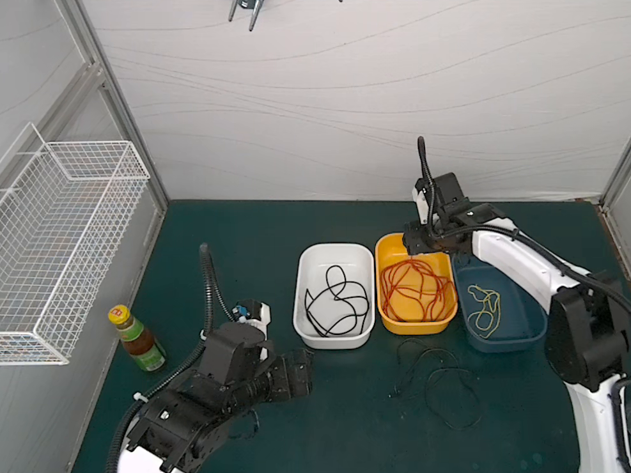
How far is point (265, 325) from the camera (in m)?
0.69
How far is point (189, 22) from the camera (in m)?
0.90
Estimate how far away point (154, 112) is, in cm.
104.4
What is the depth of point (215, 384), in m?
0.54
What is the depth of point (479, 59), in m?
0.96
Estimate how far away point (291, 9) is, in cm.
87.7
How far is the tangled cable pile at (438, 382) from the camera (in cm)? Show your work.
Edges: (398, 361), (479, 403)
Actual span: about 17.2 cm
Span in the image = sqrt((479 - 398)^2 + (403 - 361)^2) = 91 px
Focal length: about 470 px
Depth = focal length * actual span / span in the image = 470 * 17.2 / 91 = 88.8 cm
